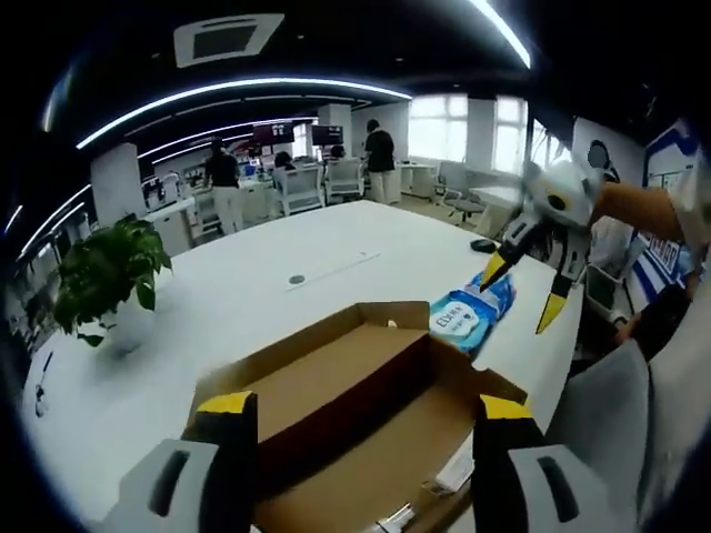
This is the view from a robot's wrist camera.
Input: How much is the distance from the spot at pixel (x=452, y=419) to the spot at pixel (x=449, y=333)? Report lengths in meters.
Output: 0.139
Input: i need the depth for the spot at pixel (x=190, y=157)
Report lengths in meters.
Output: 3.969
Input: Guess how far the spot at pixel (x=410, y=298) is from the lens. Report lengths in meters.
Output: 0.501
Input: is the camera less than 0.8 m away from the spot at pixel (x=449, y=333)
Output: yes
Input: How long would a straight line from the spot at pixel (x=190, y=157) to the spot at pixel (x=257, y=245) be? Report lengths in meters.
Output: 6.127
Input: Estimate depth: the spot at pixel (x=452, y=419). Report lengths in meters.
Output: 0.265
